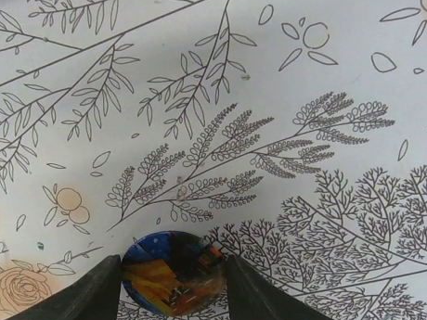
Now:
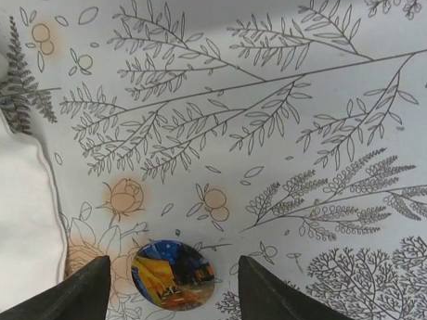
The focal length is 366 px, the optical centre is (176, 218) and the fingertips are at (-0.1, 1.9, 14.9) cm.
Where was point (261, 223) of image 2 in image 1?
[127, 216]
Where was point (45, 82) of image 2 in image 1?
out of view
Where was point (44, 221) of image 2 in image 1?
out of view
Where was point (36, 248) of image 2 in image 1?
out of view
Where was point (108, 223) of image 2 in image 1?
out of view
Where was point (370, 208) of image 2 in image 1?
[239, 174]
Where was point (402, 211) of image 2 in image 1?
[273, 172]
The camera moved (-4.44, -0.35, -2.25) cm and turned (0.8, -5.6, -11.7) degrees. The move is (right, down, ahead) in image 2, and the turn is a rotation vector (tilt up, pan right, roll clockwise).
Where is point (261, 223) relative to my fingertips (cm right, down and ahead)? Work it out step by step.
Match in image 1: (127, 216)
Lens distortion: small
Without the rotation = (127, 216) rotated by (-0.8, 5.6, 11.7) degrees = (164, 215)
Parallax in x = 164 - 261 = -97 px
Pixels from centre = 164 - 176 = -12 px
Depth = (focal length * move right - pixels from centre * move ahead) / parallax = (366 * (-4.44) - (-12) * (-2.25)) / (-97) = (-1625.04 - 27) / (-97) = -1652.04 / (-97) = 17.0 cm
Right of the camera = (x - centre x) * depth / focal length = (261 - 176) * 17.0 / 366 = 3.9 cm
Down from the camera = (y - centre y) * depth / focal length = (223 - 218) * 17.0 / 366 = 0.2 cm
From the fingertips = (right, down, depth) - fingertips = (3.9, 0.2, 17.0) - (-0.1, 1.9, 14.9) = (4.0, -1.7, 2.1) cm
Between the fingers? no
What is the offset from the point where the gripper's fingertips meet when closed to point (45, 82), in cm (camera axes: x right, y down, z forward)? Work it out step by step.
Match in image 1: out of view, so can't triangulate
Depth ~ 17.1 cm
Right of the camera = (x - centre x) * depth / focal length = (45 - 176) * 17.1 / 366 = -6.1 cm
Down from the camera = (y - centre y) * depth / focal length = (82 - 218) * 17.1 / 366 = -6.4 cm
From the fingertips = (right, down, depth) - fingertips = (-6.1, -6.4, 17.1) - (-0.1, 1.9, 14.9) = (-6.0, -8.3, 2.2) cm
Between the fingers? no
